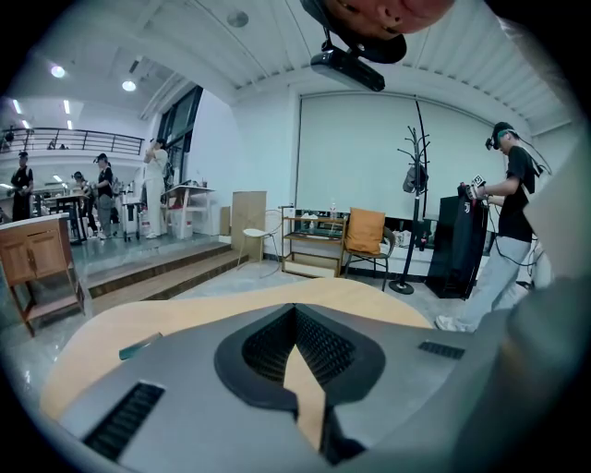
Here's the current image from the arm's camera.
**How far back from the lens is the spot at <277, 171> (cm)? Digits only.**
182.3

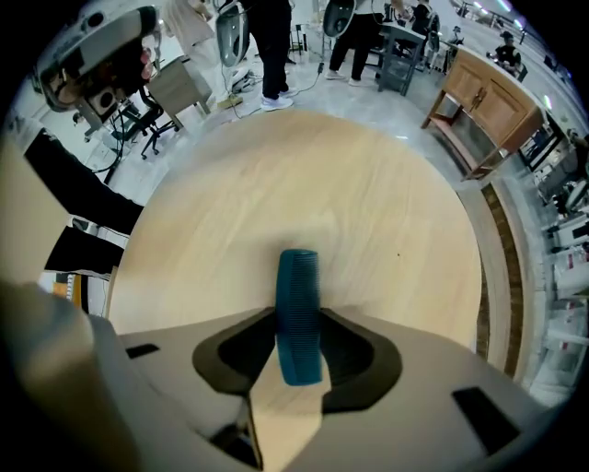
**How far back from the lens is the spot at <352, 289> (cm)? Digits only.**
10.5

